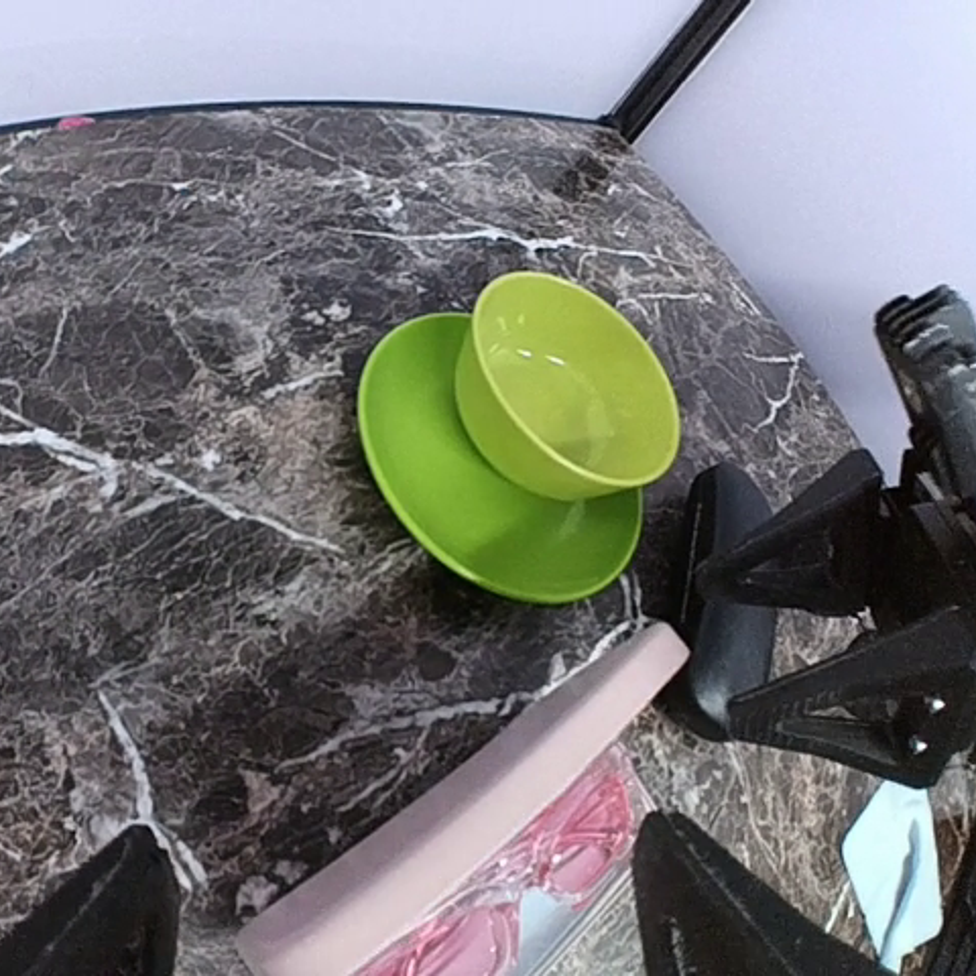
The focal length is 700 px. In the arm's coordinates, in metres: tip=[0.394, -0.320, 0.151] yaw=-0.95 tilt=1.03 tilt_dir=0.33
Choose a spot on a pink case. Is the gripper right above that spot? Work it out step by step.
Pink case: at (389, 883)
Spot straight below the gripper: (228, 865)
Offset right in the image: about 0.021 m
Offset up in the image: about -0.003 m
Image right, in the arm's axes = (cos(yaw), sin(yaw)) = (cos(-0.95), sin(-0.95)) = (0.582, -0.813)
Image up, in the arm's axes = (-sin(yaw), cos(yaw)) = (0.813, 0.582)
Move = offset right * image right + offset up * image up = 0.021 * (0.582, -0.813) + (-0.003) * (0.813, 0.582) = (0.010, -0.019) m
New position = tip + move = (0.394, -0.320) + (0.010, -0.019) = (0.404, -0.339) m
Length of the move = sqrt(0.010^2 + (-0.019)^2) = 0.021 m
Lined up (within 0.02 m)? 0.021 >= 0.02, so no
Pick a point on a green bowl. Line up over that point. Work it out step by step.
Green bowl: at (564, 395)
Spot straight below the gripper: (228, 865)
Offset right in the image: about 0.144 m
Offset up in the image: about 0.217 m
Image right, in the arm's axes = (cos(yaw), sin(yaw)) = (cos(-0.95), sin(-0.95)) = (0.582, -0.813)
Image up, in the arm's axes = (-sin(yaw), cos(yaw)) = (0.813, 0.582)
Move = offset right * image right + offset up * image up = 0.144 * (0.582, -0.813) + 0.217 * (0.813, 0.582) = (0.260, 0.009) m
New position = tip + move = (0.394, -0.320) + (0.260, 0.009) = (0.654, -0.311) m
Length of the move = sqrt(0.260^2 + 0.009^2) = 0.260 m
Lined up before the move (within 0.02 m)? 0.260 >= 0.02, so no
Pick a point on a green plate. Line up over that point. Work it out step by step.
Green plate: at (527, 547)
Spot straight below the gripper: (228, 865)
Offset right in the image: about 0.120 m
Offset up in the image: about 0.135 m
Image right, in the arm's axes = (cos(yaw), sin(yaw)) = (cos(-0.95), sin(-0.95)) = (0.582, -0.813)
Image up, in the arm's axes = (-sin(yaw), cos(yaw)) = (0.813, 0.582)
Move = offset right * image right + offset up * image up = 0.120 * (0.582, -0.813) + 0.135 * (0.813, 0.582) = (0.180, -0.019) m
New position = tip + move = (0.394, -0.320) + (0.180, -0.019) = (0.574, -0.339) m
Length of the move = sqrt(0.180^2 + (-0.019)^2) = 0.181 m
Lined up before the move (within 0.02 m)? 0.181 >= 0.02, so no
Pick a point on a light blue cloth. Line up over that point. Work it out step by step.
Light blue cloth: at (889, 844)
Spot straight below the gripper: (228, 865)
Offset right in the image: about 0.399 m
Offset up in the image: about -0.027 m, after correcting for the viewing angle (in raw pixels, the point is above the landing spot)
Image right, in the arm's axes = (cos(yaw), sin(yaw)) = (cos(-0.95), sin(-0.95)) = (0.582, -0.813)
Image up, in the arm's axes = (-sin(yaw), cos(yaw)) = (0.813, 0.582)
Move = offset right * image right + offset up * image up = 0.399 * (0.582, -0.813) + (-0.027) * (0.813, 0.582) = (0.210, -0.340) m
New position = tip + move = (0.394, -0.320) + (0.210, -0.340) = (0.604, -0.660) m
Length of the move = sqrt(0.210^2 + (-0.340)^2) = 0.400 m
Lined up before the move (within 0.02 m)? 0.400 >= 0.02, so no
